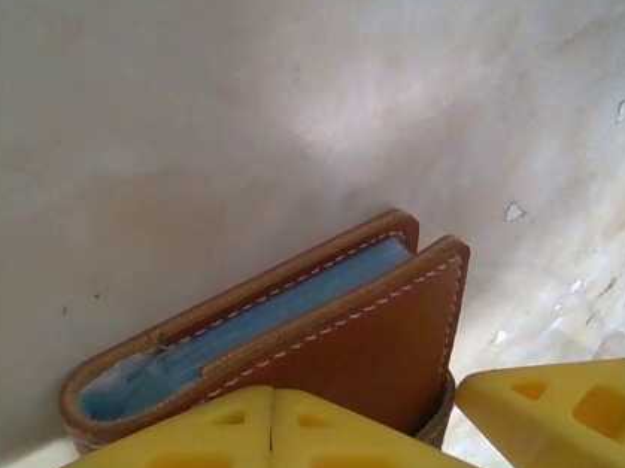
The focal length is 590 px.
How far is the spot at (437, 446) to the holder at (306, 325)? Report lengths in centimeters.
6.1 cm

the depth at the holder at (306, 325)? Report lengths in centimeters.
9.5 cm

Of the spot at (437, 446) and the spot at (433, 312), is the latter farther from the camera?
No

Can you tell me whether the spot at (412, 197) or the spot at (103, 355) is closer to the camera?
The spot at (103, 355)

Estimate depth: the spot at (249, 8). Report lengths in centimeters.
7.6 cm

